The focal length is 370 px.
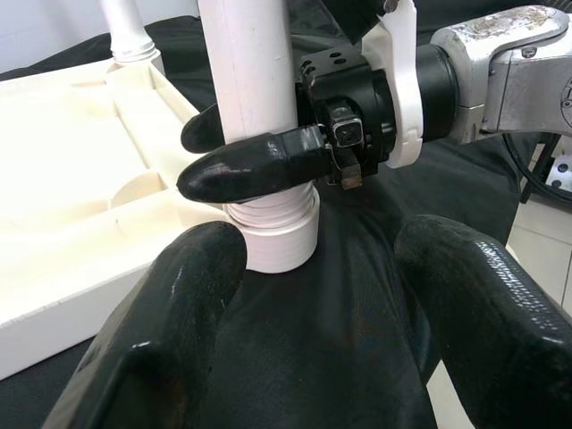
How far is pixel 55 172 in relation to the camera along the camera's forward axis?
0.909ft

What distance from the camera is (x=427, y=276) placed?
0.085 meters

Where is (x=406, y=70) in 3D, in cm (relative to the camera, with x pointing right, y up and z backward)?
(5.1, 6.2, -15.7)

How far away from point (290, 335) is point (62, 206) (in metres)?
0.167

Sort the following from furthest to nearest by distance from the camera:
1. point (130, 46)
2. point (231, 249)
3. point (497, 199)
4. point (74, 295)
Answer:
point (130, 46)
point (497, 199)
point (74, 295)
point (231, 249)

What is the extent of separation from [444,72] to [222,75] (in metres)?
0.104

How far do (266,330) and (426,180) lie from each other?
0.603 ft

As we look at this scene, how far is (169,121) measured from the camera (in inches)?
12.25

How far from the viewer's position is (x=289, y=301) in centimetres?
21.2

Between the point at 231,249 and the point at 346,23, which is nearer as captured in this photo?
the point at 231,249

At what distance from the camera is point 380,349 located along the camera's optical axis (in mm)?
187

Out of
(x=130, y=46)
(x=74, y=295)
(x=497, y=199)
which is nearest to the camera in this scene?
(x=74, y=295)

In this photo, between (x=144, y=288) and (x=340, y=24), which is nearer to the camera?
(x=144, y=288)

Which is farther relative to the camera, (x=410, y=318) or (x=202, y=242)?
(x=410, y=318)

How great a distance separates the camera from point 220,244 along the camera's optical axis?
0.088 meters

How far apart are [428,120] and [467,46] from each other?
0.035 meters

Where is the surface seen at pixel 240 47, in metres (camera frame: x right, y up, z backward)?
(-0.019, 0.069, -0.152)

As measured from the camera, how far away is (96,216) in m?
0.211

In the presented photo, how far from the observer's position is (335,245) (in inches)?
9.58

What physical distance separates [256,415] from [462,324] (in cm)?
12.9

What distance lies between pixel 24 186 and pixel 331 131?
0.231m

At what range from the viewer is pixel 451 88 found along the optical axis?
174 mm

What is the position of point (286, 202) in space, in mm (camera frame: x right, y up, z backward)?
(0, 6, -198)
